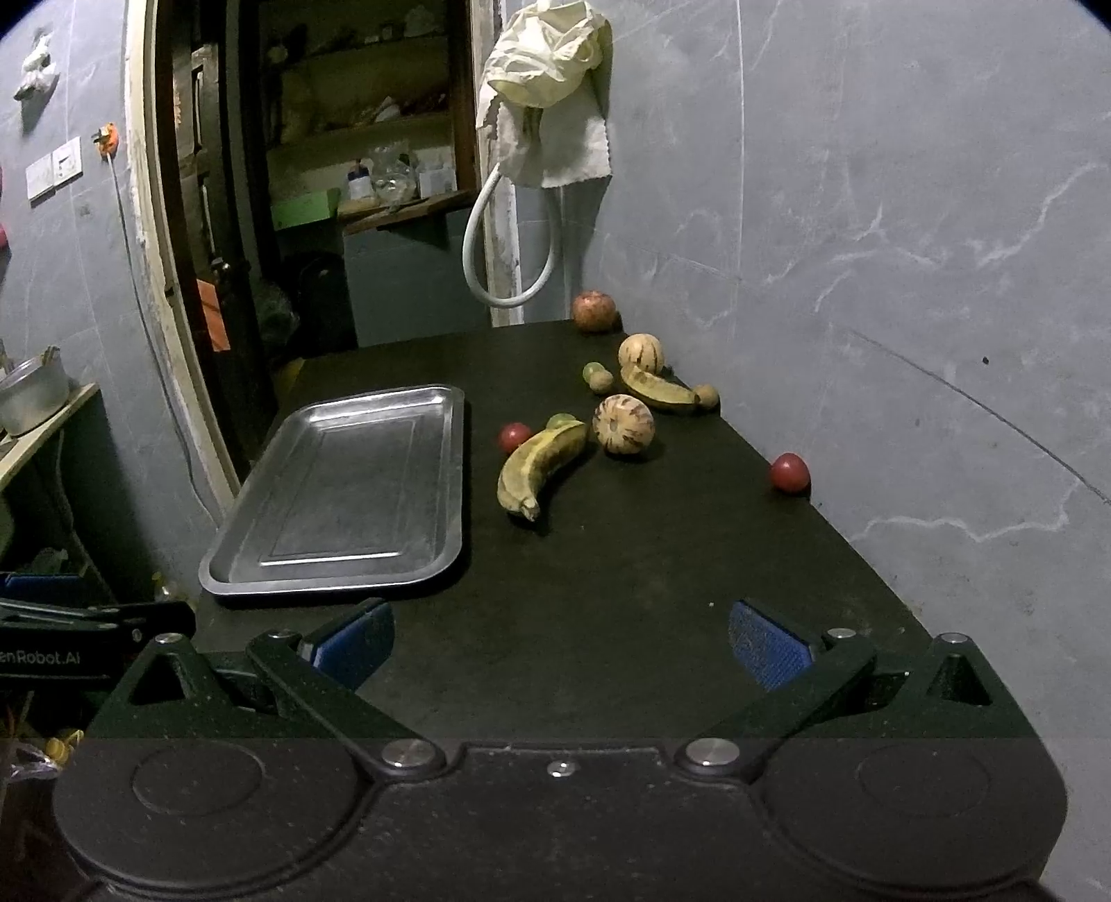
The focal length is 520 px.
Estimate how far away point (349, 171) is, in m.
1.81
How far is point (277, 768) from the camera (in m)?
0.05
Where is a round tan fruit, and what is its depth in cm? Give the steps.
Position in the image: (623, 421)
Edges: (609, 396), (637, 452)
Apparent size = √((637 − 609)² + (452 − 396)²) = 63 px
True size ≈ 5.2 cm
Depth = focal length × true size / apparent size = 520 × 5.2 / 63 = 42.9 cm
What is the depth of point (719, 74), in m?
0.36
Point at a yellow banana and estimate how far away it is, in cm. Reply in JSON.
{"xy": [557, 446], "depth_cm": 41.7}
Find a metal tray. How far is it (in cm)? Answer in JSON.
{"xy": [353, 496], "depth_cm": 41.8}
